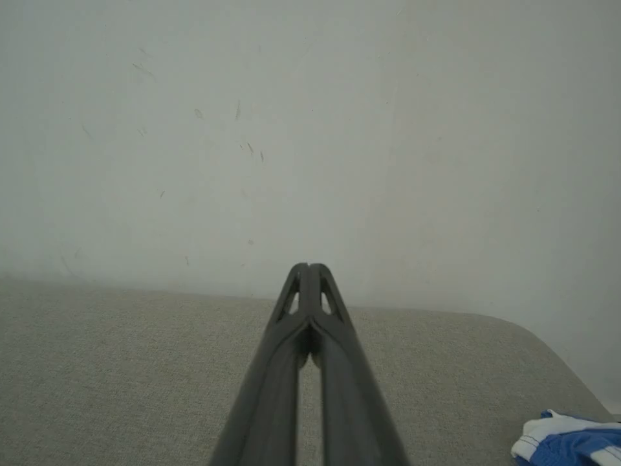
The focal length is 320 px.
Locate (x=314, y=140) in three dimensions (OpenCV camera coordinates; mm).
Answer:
(6, -136, 468)

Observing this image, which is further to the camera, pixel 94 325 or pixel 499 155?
pixel 499 155

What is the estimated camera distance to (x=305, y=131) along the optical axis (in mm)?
464

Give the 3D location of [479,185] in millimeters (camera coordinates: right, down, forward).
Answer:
(250, -70, 469)

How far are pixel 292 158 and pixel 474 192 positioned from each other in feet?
0.912

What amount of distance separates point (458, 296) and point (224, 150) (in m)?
0.459

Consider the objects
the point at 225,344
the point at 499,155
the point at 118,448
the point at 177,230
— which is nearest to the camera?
the point at 118,448

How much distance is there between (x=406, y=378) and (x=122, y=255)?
1.753ft

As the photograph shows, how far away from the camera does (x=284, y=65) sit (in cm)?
43.1

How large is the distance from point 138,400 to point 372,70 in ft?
1.501

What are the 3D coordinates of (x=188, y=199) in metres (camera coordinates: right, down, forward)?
(-0.203, -0.056, 0.531)

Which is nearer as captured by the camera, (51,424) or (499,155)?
(51,424)

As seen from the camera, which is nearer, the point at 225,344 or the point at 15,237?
the point at 225,344

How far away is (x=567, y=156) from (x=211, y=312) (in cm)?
53.7

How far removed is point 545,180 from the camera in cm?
45.5

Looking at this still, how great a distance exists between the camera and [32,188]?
55.6cm

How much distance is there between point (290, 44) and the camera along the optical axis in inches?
16.53

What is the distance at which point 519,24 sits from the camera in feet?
1.258

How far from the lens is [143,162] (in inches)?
20.16

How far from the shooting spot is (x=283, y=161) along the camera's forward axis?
0.486 meters

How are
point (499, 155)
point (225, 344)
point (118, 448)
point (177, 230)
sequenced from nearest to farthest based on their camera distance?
point (118, 448)
point (225, 344)
point (499, 155)
point (177, 230)

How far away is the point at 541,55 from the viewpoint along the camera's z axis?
394mm

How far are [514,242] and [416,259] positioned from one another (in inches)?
6.01
